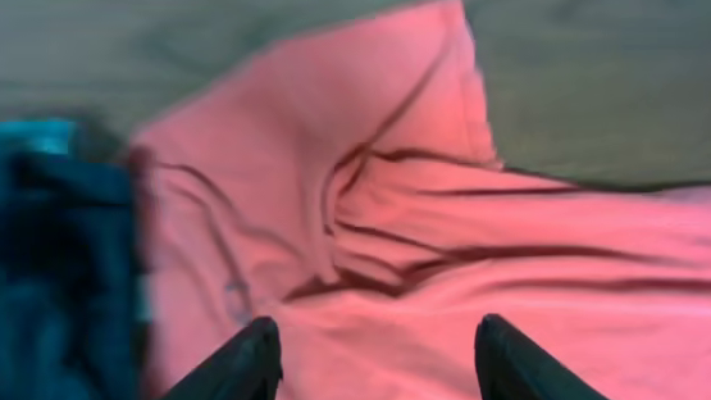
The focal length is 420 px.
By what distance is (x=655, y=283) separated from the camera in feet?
1.118

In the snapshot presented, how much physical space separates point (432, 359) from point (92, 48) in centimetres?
37.9

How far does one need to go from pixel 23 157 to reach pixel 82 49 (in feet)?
0.478

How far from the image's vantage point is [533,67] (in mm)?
387

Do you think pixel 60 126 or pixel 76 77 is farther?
pixel 76 77

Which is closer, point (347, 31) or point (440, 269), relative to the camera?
point (440, 269)

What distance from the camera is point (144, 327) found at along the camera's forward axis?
12.02 inches

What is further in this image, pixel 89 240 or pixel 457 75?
pixel 457 75

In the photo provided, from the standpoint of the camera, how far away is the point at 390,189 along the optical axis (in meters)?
0.347

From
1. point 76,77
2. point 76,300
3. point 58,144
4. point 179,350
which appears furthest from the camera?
point 76,77

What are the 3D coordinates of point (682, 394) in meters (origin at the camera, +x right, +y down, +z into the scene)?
(0.262, 0.156, 0.320)

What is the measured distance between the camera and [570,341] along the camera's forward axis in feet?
1.065

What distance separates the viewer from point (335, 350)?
313 millimetres

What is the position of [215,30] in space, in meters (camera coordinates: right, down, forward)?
(-0.124, -0.151, 0.372)

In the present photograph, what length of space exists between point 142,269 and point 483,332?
0.958 ft

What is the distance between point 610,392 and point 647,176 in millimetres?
193

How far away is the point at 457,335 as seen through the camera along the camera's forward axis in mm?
321

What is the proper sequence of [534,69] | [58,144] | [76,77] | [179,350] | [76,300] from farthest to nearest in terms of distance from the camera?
[534,69] > [76,77] > [179,350] > [58,144] > [76,300]

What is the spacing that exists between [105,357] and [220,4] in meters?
0.299

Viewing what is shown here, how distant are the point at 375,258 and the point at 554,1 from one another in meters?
0.321

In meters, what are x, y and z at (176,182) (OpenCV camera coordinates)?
(-0.141, -0.014, 0.336)

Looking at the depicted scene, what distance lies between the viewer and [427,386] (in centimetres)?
31.1

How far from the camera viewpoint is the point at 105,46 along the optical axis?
36.1cm
